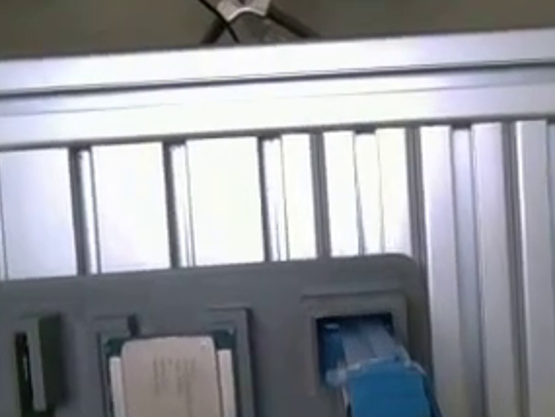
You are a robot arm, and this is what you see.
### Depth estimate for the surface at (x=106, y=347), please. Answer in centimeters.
It's 31.0 cm away.

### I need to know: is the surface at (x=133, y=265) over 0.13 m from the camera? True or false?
true

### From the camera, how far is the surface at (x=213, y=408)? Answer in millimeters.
301 mm.

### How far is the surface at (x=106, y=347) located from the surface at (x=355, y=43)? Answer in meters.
0.160 m or so.

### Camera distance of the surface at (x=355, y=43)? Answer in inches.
Approximately 12.6 in.

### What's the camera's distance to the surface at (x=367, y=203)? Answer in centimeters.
It's roughly 31.8 cm from the lens.

